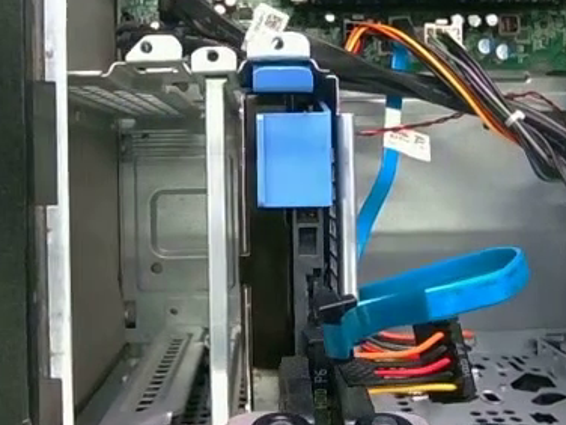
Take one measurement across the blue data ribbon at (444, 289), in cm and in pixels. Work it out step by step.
True size ≈ 6.4 cm
Edges: (325, 332), (525, 260)
Apparent size = √((525 − 325)² + (332 − 260)²) = 213 px
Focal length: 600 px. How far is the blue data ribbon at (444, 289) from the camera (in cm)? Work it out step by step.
Depth = focal length × true size ÷ apparent size = 600 × 6.4 ÷ 213 = 18.0 cm
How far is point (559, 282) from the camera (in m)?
0.326
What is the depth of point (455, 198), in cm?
32.7
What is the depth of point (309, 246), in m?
0.172
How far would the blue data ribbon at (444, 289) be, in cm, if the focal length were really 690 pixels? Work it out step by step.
Depth = focal length × true size ÷ apparent size = 690 × 6.4 ÷ 213 = 20.7 cm
